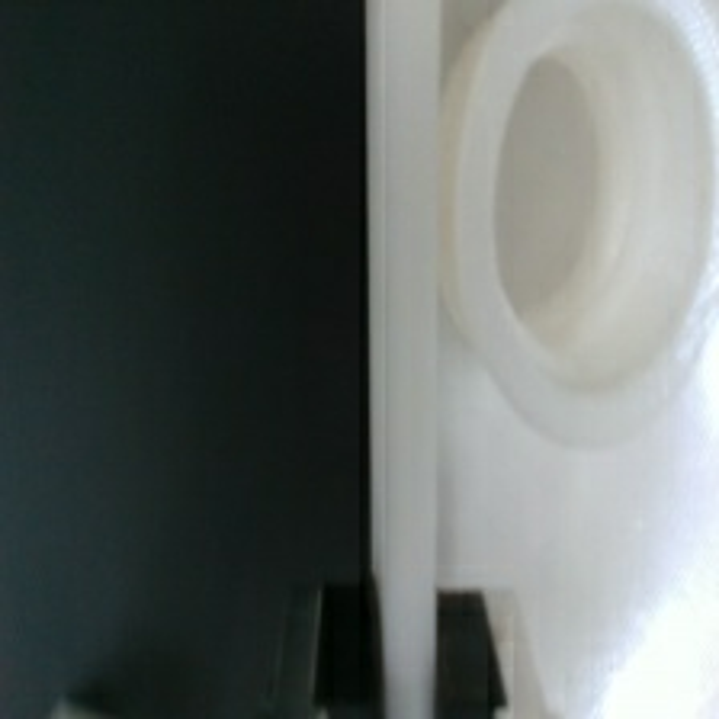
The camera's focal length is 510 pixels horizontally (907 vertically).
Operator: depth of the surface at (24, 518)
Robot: roughly 6.7 in
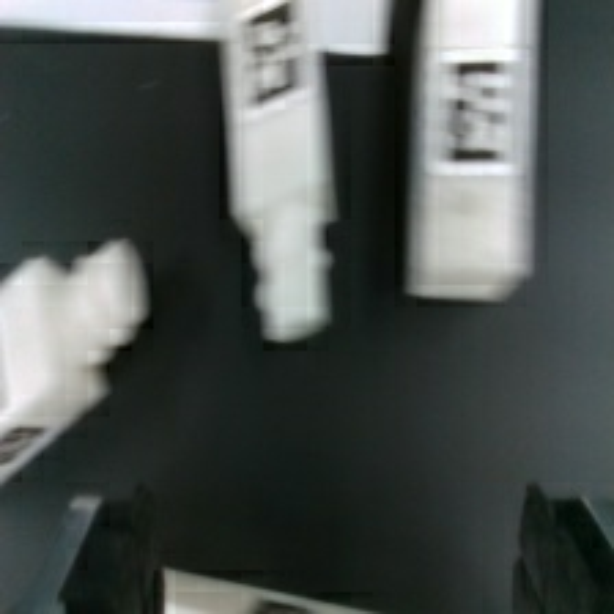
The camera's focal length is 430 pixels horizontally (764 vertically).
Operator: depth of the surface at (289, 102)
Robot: roughly 6.1 in
